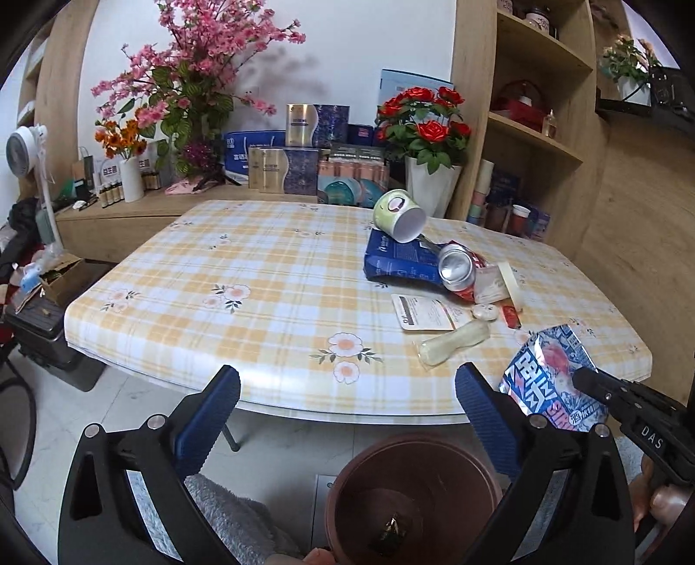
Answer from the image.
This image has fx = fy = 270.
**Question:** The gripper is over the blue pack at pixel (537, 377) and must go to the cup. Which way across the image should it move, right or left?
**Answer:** left

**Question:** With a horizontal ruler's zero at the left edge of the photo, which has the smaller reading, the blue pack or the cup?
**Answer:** the cup

